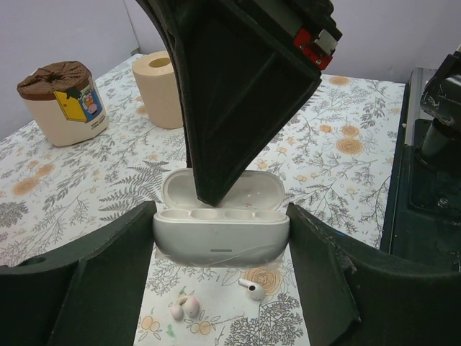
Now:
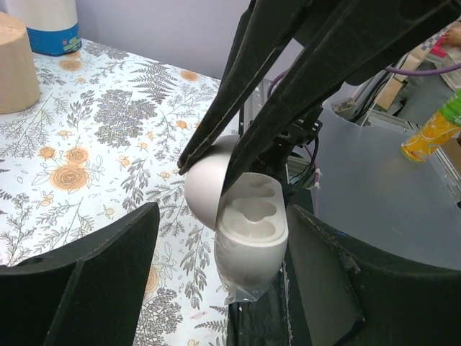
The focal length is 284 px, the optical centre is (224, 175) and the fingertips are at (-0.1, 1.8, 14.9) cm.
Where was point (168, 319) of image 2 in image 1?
[286, 329]
